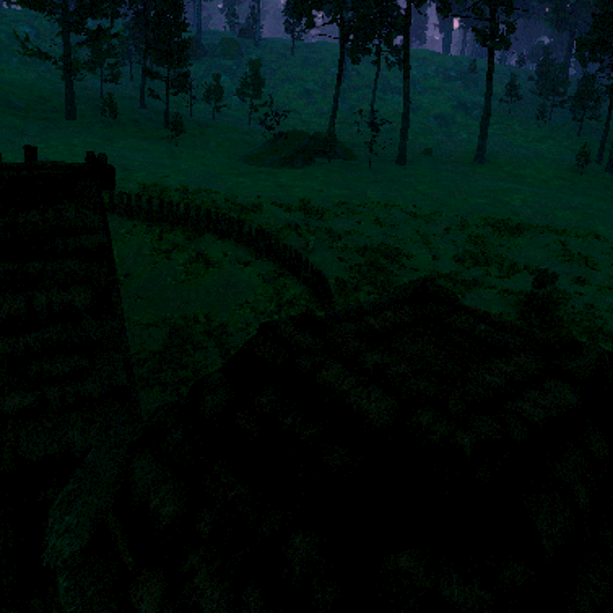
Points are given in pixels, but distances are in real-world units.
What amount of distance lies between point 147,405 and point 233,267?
8.97m

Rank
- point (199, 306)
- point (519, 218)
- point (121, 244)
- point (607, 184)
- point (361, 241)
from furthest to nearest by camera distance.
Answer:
point (607, 184), point (519, 218), point (361, 241), point (121, 244), point (199, 306)

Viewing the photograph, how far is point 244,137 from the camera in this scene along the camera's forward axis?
61975mm

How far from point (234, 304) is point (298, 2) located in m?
40.7

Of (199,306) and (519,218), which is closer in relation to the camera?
(199,306)

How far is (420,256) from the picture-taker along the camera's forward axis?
29.0 m

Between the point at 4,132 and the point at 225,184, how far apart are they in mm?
22845

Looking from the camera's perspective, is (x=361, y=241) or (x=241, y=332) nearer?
(x=241, y=332)

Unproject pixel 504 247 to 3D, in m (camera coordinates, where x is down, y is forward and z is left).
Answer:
(-3.61, 31.02, -12.35)

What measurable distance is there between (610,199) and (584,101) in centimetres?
2640

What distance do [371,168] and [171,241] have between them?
3005 cm

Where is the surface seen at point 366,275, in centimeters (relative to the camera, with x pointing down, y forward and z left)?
(-153, 2490, -291)

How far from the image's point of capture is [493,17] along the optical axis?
48375mm

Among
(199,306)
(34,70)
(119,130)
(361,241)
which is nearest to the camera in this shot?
(199,306)

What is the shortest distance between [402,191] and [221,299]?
24.2 metres

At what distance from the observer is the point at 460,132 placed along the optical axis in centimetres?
7063

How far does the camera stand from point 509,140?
66099mm

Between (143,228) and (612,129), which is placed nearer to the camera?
(143,228)

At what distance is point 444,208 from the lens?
38.1 meters

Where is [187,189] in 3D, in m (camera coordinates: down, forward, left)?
(-7.31, 32.53, 7.21)

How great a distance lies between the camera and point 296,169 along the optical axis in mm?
48372

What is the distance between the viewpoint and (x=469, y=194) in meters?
42.8

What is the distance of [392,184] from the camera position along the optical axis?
44.8m
